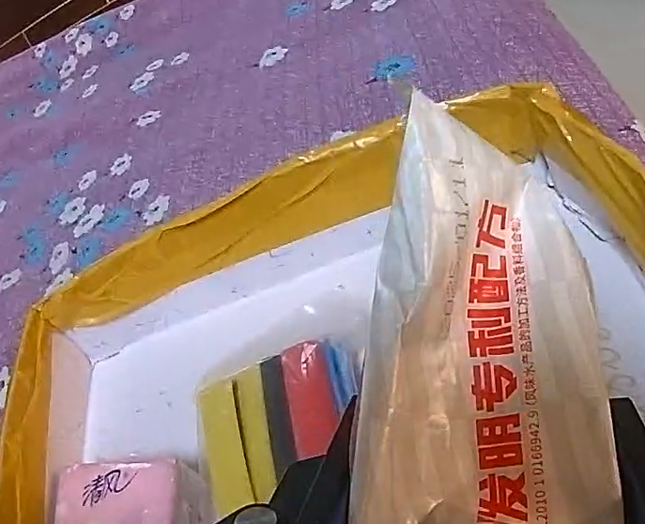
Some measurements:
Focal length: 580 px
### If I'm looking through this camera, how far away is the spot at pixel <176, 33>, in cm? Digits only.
49.5

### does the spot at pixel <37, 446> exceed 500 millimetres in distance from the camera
Nope

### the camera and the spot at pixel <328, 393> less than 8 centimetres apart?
Nope

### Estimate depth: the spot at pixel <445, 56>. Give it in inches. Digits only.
11.8

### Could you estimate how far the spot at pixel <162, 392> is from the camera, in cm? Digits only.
22.3

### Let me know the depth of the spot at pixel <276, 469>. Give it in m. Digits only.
0.155

